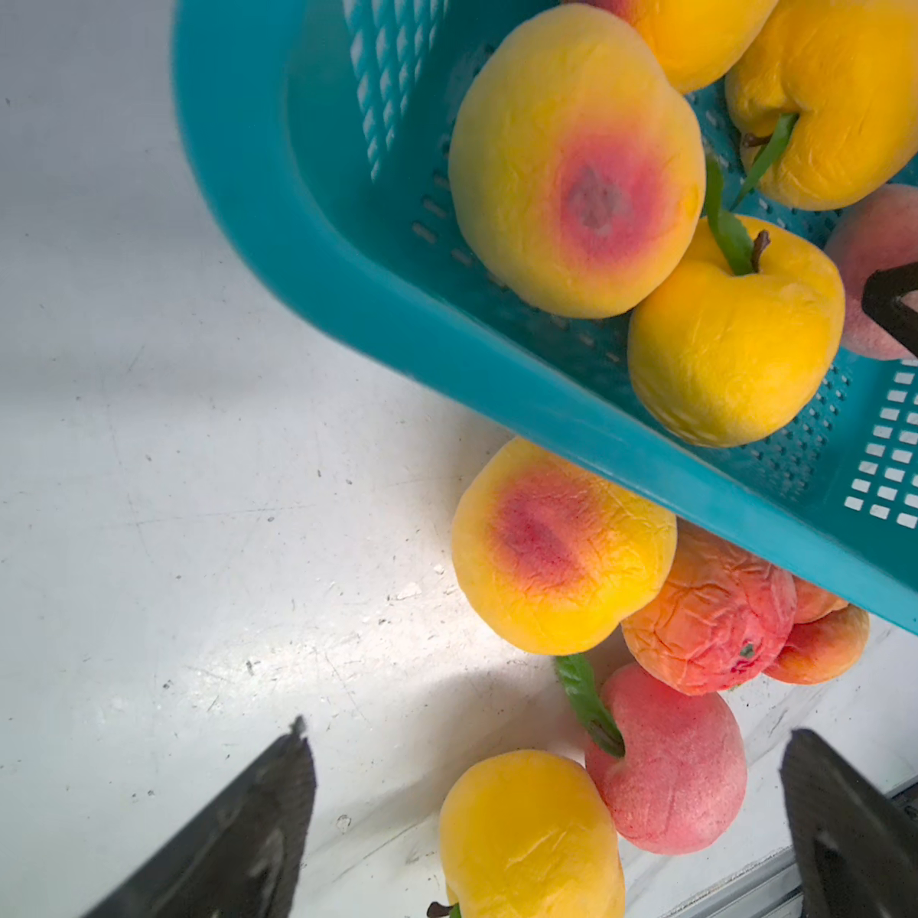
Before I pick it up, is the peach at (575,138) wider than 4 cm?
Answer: Yes
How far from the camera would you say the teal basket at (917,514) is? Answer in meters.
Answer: 0.271 m
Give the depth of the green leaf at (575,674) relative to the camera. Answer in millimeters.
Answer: 239 mm
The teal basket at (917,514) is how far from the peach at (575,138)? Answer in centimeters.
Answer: 26.1 cm
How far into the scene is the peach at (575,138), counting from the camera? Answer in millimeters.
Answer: 126 mm
